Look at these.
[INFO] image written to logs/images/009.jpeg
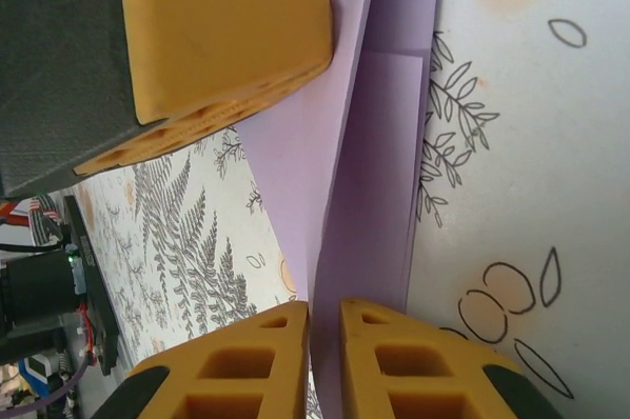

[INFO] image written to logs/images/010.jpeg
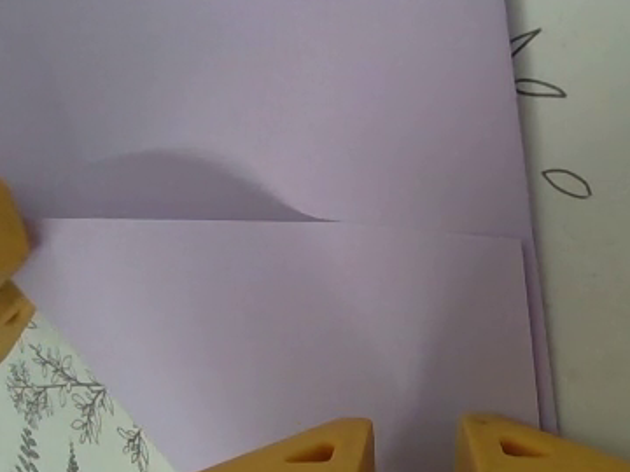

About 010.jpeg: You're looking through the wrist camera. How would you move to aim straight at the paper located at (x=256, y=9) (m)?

Left by 0.024 m, up by 0.052 m.

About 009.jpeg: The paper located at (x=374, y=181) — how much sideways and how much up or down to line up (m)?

Right by 0.010 m, up by 0.031 m.

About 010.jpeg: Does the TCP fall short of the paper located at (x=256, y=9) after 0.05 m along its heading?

No.

